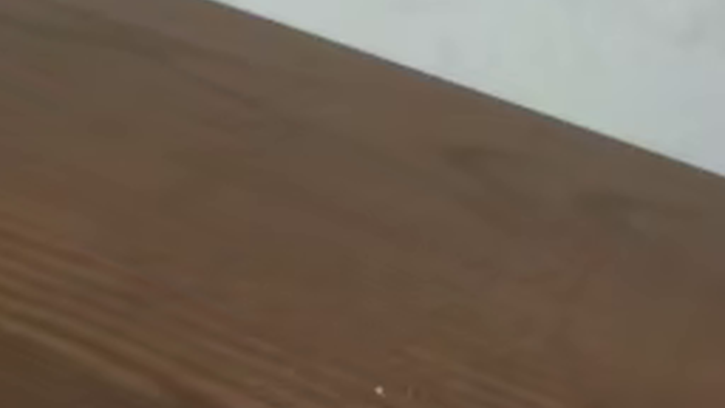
Query: Estimate how far the surface at (270, 75) lies from the surface at (372, 103) in the physical scene.
A) 2.5 in
B) 1.7 in
C) 1.2 in
Result: A)
Query: Estimate how far the surface at (344, 162) lies from the surface at (581, 245) in the physical scene.
A) 5.3 in
B) 10.4 in
Result: A)
Query: Estimate how far the surface at (307, 21) lies from the surface at (613, 332) in the physical scene.
A) 17.2 in
B) 12.0 in
Result: B)
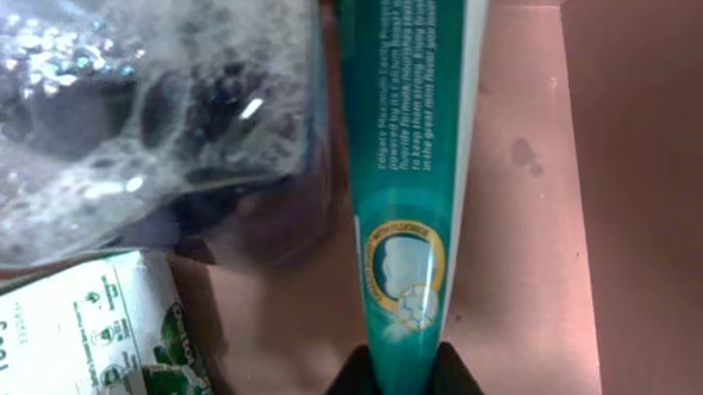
Query: Estimate how far the surface at (588, 175) lies from the surface at (318, 222) in the physical scene.
A) 3.3 in
B) 5.8 in
C) 10.1 in
Result: A)
Query: Estimate how far the surface at (693, 325) lies from the surface at (433, 7) in the physical scene.
A) 3.7 in
B) 7.0 in
C) 13.2 in
Result: A)
Query: Estimate how far the surface at (298, 390) lies from the surface at (565, 79) in the physical scene.
A) 11.0 in
B) 5.0 in
Result: B)
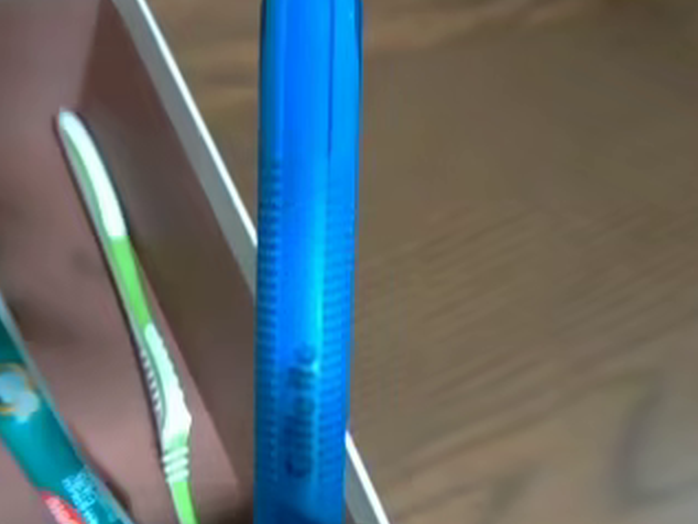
Query: Estimate how far the surface at (216, 432) lies from the surface at (674, 370) in the physical scene.
A) 15.9 in
B) 54.1 in
C) 29.4 in
D) 8.7 in
Result: D)
Query: Estimate how far the surface at (397, 335) lies from the surface at (364, 346) in the physical scene. Report lengths in inches.
Result: 0.6 in
Query: Estimate how far the surface at (415, 214) lies from the surface at (142, 397) in the physical scene.
A) 3.1 in
B) 5.4 in
Result: B)
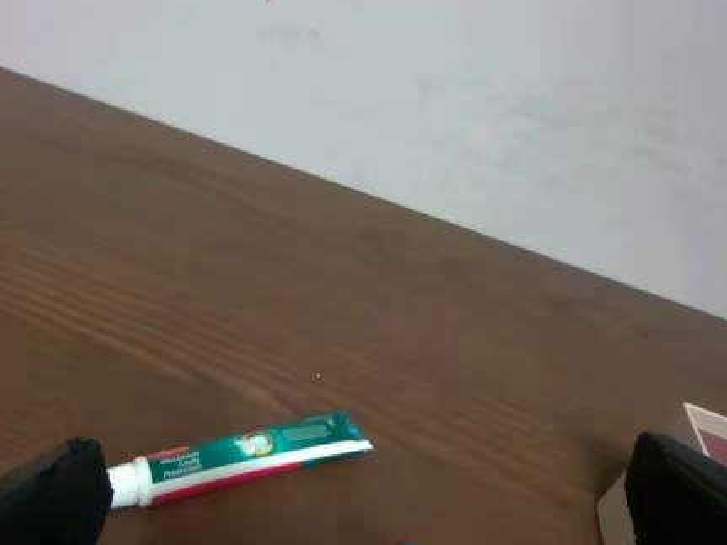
Query: Estimate how far the surface at (533, 31) lies from the surface at (235, 5) in the physical scene.
A) 3.1 in
B) 11.3 in
C) 6.0 in
Result: B)
Query: Estimate how far the surface at (191, 86) lies from the surface at (147, 277) in the physical scene.
A) 11.1 in
B) 20.7 in
C) 38.7 in
Result: A)
Query: Estimate how far the surface at (290, 503) lies from the surface at (324, 85) in the physical scene.
A) 16.4 in
B) 8.7 in
Result: A)
